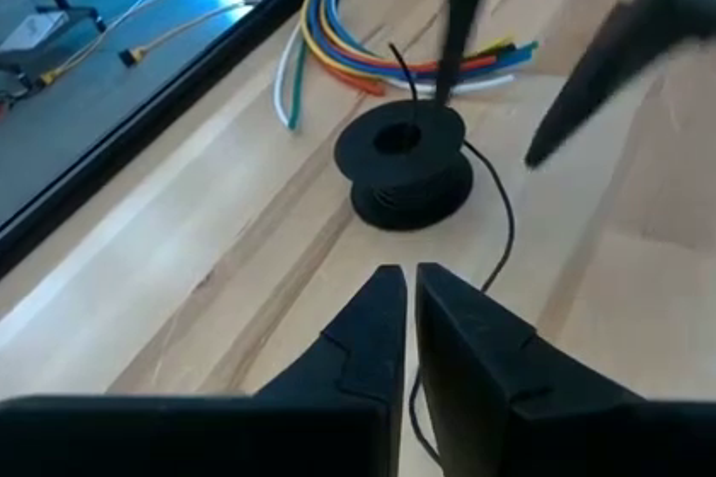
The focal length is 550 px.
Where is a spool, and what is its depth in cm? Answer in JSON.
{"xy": [399, 159], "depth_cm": 27.1}
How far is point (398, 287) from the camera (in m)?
0.090
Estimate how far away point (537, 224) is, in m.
0.261
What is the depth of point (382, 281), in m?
0.094
